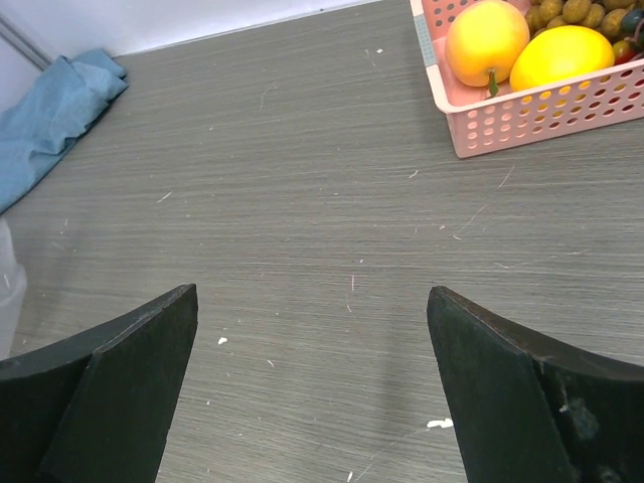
Input: Panning which way, left or right, would carry the yellow fruit @ <569, 50> out of view before it ever reaches the centre?
Output: left
Input: Which way should the gripper move sideways to bump into the yellow fruit @ <569, 50>, right or left, from the camera's view?
Output: right
